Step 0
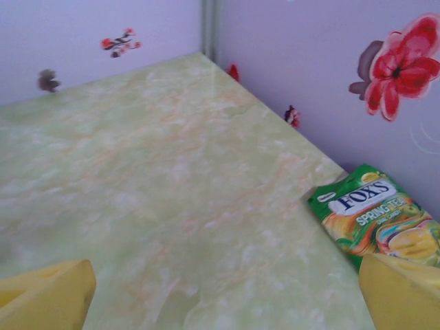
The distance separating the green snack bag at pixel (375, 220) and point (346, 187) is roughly 55 millimetres.
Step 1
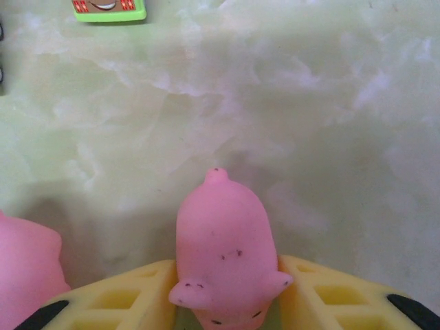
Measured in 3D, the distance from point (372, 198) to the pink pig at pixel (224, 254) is 66 millimetres.
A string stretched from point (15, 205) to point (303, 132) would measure 116 millimetres.
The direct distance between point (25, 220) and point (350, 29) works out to 152 millimetres.
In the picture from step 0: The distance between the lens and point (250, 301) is 266 millimetres.
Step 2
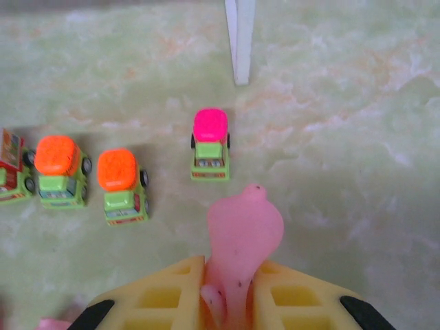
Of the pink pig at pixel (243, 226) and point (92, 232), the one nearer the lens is the pink pig at pixel (243, 226).
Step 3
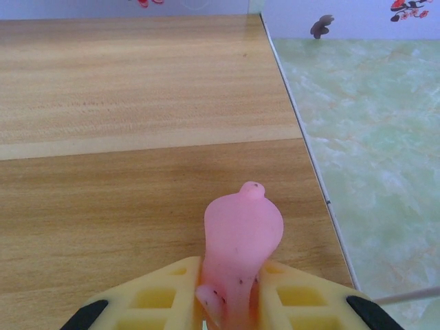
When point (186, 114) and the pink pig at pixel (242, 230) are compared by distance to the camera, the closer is the pink pig at pixel (242, 230).
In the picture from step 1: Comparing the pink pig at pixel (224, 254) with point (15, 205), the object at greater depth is point (15, 205).
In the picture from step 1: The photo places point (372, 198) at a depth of 104 millimetres.
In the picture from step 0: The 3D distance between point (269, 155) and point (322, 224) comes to 123 millimetres.
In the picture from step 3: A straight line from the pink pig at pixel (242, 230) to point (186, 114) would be 89 millimetres long.
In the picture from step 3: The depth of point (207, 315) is 77 millimetres.
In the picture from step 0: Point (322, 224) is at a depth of 326 millimetres.
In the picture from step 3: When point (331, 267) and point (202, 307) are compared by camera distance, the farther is point (331, 267).
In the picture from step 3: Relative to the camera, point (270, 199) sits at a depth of 126 millimetres.
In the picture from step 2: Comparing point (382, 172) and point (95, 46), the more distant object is point (95, 46).
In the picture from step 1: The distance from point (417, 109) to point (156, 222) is 119 millimetres.
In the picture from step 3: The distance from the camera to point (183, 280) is 73 millimetres.
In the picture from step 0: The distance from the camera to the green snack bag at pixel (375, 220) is 303 millimetres.
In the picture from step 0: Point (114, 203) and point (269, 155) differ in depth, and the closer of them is point (114, 203).
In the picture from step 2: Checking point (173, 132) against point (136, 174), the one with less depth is point (136, 174).
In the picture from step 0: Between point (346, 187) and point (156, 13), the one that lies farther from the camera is point (156, 13).
